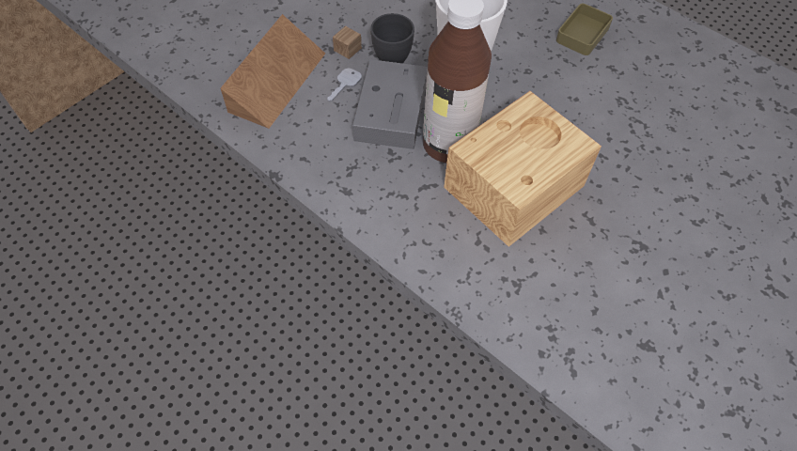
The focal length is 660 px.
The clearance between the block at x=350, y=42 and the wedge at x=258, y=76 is 0.4 inches.
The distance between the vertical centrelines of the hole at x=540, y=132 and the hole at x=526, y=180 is 2.4 inches.
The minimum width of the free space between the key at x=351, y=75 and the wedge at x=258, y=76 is 1.3 inches.
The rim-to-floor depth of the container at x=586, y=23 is 0.6 inches.
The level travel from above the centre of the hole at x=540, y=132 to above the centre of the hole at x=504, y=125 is 1.4 inches.
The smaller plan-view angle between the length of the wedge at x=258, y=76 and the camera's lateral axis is 65 degrees.
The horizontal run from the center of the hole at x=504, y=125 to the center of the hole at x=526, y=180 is 2.6 inches.
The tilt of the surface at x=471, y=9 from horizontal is 0 degrees.
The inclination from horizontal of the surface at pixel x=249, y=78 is 36 degrees.
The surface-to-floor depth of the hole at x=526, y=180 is 0.4 inches.
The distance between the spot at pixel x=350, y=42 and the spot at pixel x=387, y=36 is 1.9 inches.
